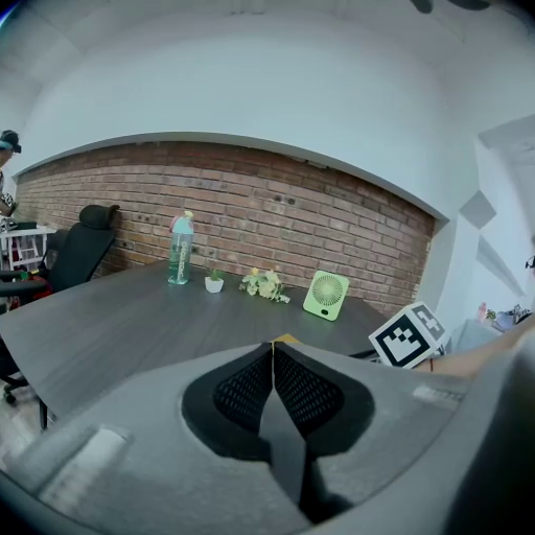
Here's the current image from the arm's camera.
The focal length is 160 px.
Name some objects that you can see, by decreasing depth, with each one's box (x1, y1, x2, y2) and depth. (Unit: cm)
1. yellow flower bouquet: [239, 268, 289, 303]; 62.2 cm
2. green portable fan: [303, 271, 349, 321]; 57.8 cm
3. small potted plant: [205, 270, 224, 294]; 55.8 cm
4. green water bottle: [168, 211, 193, 284]; 50.9 cm

